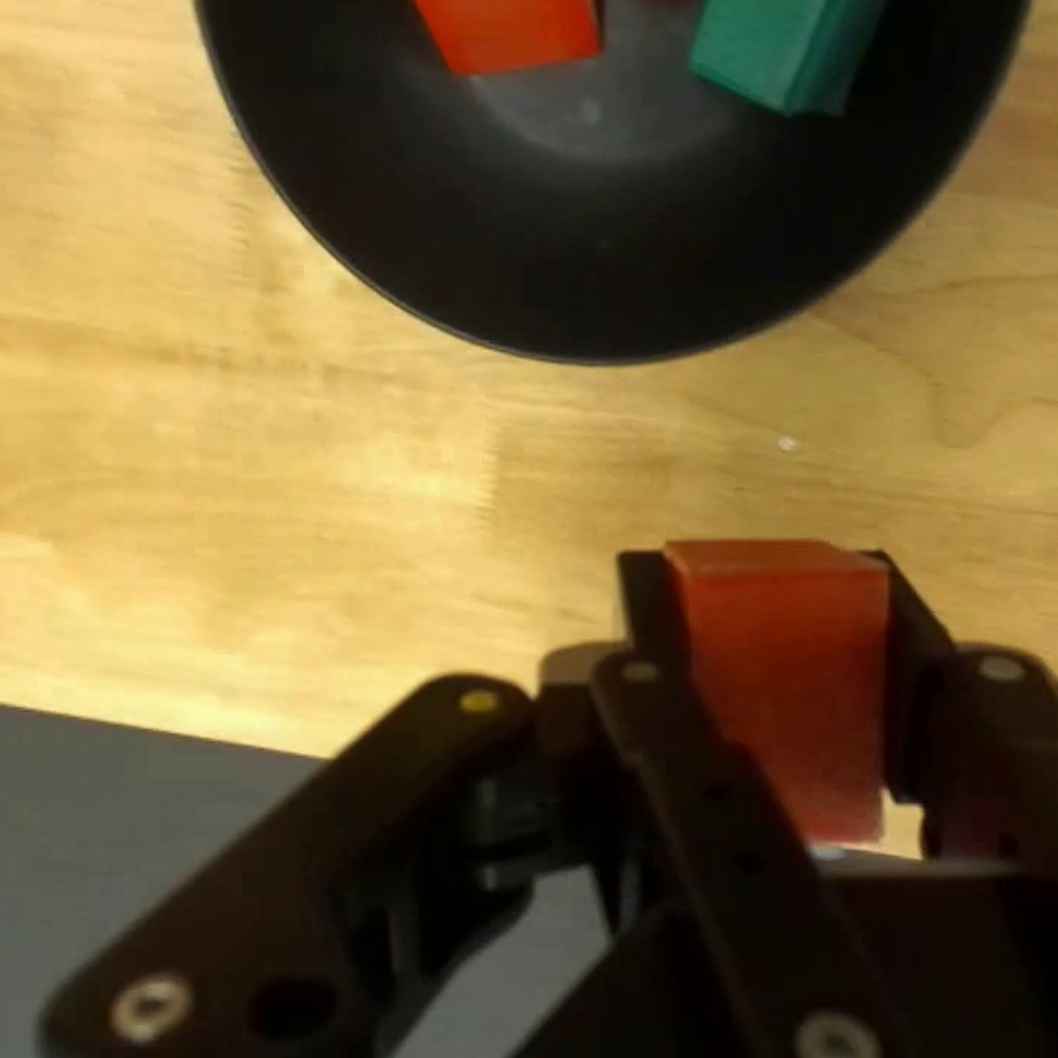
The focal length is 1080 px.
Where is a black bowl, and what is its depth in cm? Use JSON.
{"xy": [587, 265], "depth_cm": 28.1}
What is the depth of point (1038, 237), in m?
0.294
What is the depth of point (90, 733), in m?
0.396
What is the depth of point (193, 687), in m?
0.382
